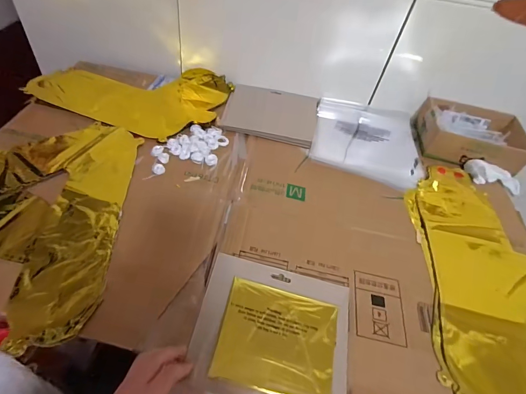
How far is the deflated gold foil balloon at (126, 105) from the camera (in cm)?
73.3
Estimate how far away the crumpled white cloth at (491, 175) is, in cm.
63.5
